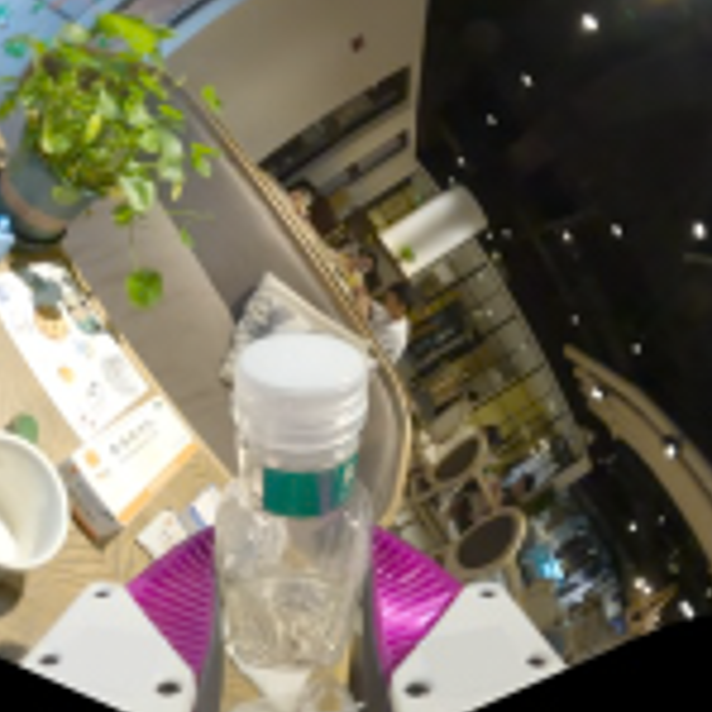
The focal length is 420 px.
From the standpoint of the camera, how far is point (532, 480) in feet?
13.71

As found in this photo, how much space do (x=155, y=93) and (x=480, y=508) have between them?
4337 mm

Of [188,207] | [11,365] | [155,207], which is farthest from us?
[188,207]

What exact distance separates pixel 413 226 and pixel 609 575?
5593 millimetres

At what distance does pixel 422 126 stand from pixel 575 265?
2518 millimetres

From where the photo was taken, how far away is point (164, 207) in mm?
1261

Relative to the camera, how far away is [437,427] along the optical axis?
13.052ft

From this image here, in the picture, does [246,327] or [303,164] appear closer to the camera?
[246,327]

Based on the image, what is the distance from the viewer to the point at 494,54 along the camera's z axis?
8.651 ft

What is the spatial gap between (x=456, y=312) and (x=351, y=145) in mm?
2951

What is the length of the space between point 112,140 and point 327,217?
11.780 ft

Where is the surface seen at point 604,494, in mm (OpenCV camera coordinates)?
(4098, 2145, 5558)

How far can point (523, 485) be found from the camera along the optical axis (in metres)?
4.16

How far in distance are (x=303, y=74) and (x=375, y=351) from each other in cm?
196.5

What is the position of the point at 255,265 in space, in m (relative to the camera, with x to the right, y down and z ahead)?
(-0.328, -0.305, 1.344)

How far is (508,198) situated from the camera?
4628mm

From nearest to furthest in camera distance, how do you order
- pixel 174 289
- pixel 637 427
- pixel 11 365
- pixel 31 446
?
pixel 31 446 → pixel 11 365 → pixel 174 289 → pixel 637 427

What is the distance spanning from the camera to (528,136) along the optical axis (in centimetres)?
327.3

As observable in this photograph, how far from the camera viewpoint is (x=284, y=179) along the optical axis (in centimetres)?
436.9

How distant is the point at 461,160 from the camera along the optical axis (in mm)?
4745

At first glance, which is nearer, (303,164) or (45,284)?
(45,284)

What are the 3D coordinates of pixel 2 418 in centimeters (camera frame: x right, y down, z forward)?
(-29.8, 5.2, 25.8)

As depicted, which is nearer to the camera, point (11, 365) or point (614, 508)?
point (11, 365)
